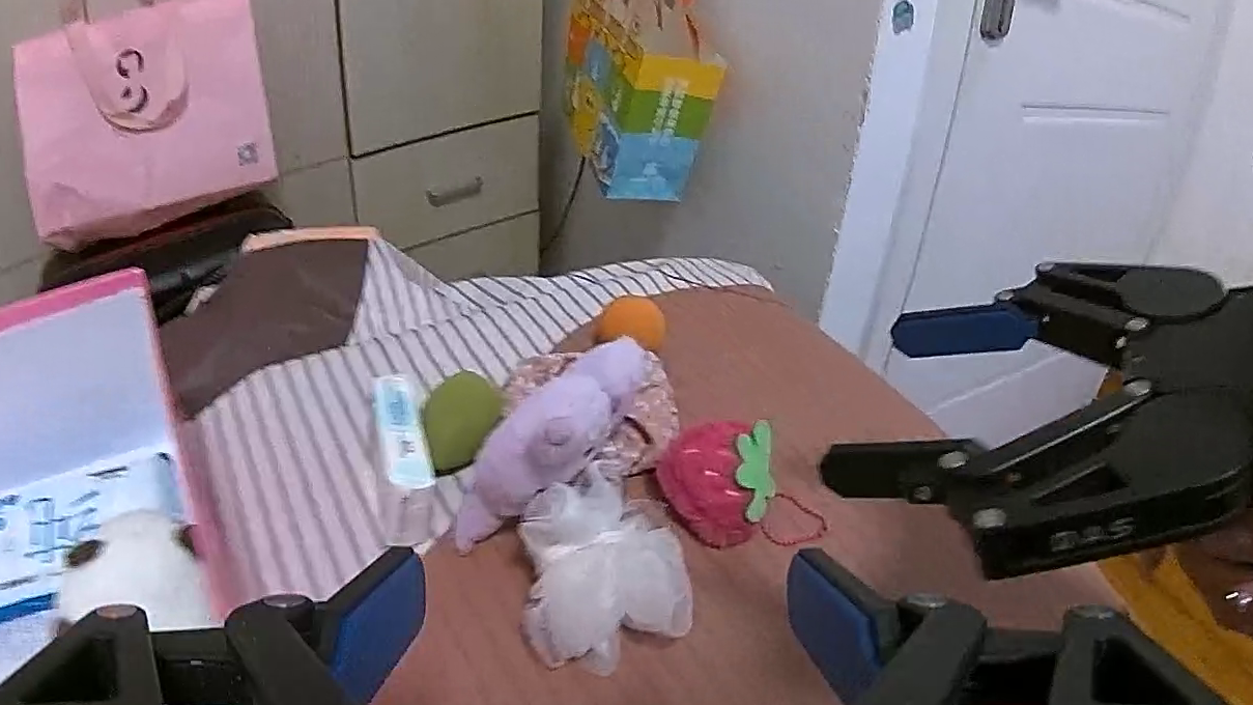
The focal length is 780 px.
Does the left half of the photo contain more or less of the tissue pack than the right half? more
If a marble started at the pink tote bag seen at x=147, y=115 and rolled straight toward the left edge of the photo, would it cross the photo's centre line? no
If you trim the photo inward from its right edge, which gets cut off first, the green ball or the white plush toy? the green ball
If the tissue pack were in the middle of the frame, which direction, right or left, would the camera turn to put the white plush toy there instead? left
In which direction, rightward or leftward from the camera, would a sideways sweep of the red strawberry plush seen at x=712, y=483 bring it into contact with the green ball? leftward
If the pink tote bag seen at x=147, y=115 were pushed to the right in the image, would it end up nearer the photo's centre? yes
